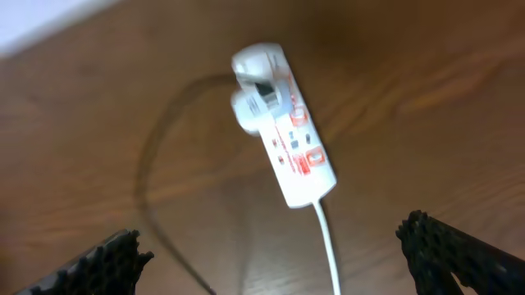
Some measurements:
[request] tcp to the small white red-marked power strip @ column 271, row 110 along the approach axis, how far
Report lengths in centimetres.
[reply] 23.0 cm
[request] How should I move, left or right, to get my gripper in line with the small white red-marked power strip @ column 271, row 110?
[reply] right
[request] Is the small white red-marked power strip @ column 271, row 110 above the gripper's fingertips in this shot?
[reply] yes
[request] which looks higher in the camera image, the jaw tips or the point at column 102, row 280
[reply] the jaw tips
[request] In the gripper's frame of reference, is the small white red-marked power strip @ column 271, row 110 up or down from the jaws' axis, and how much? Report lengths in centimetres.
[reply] 2.0 cm down
